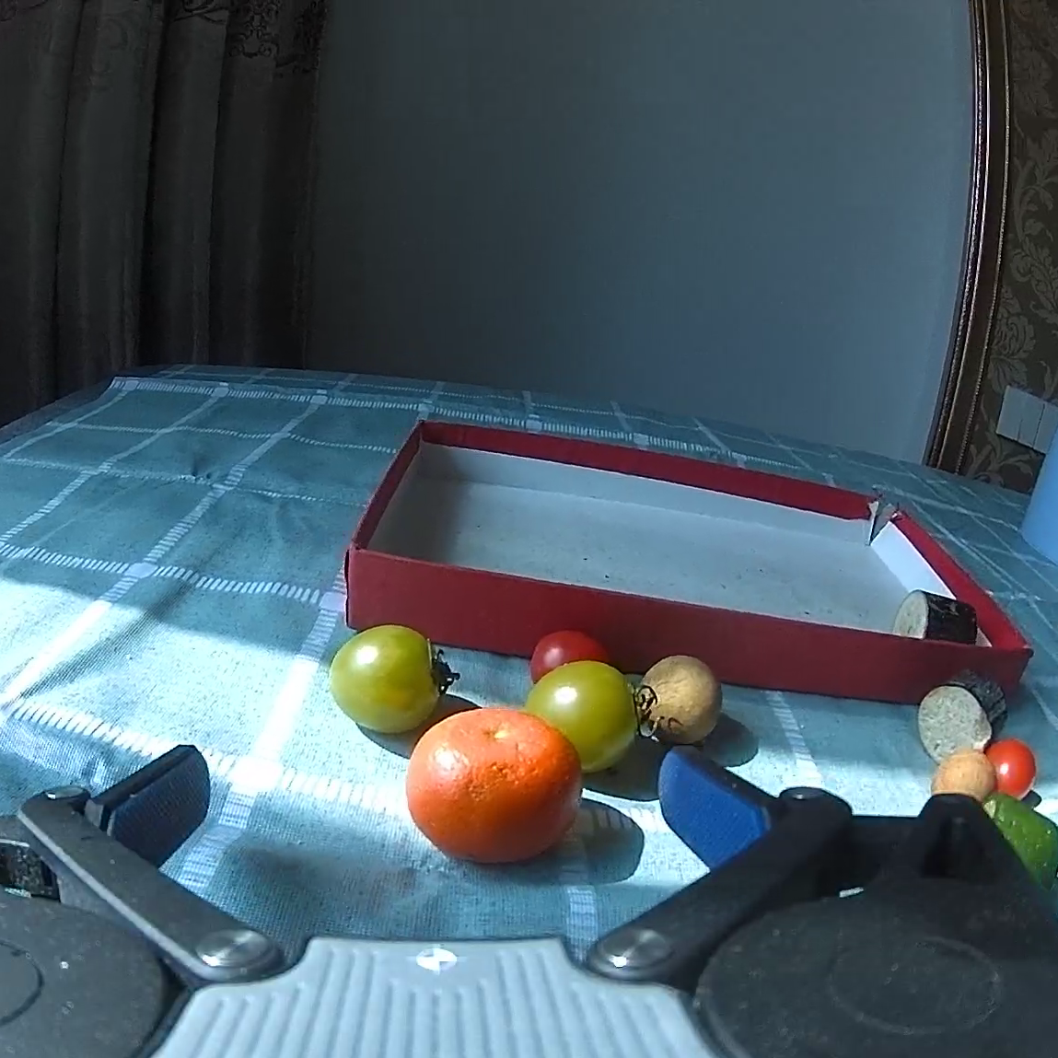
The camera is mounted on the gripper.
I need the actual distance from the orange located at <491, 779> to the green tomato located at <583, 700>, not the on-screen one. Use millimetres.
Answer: 51 millimetres
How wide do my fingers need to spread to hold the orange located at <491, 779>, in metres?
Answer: 0.043 metres
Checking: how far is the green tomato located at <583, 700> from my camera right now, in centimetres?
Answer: 19.4 centimetres
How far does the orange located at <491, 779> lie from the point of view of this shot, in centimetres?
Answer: 15.4 centimetres
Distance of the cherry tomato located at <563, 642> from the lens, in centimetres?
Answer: 23.1 centimetres
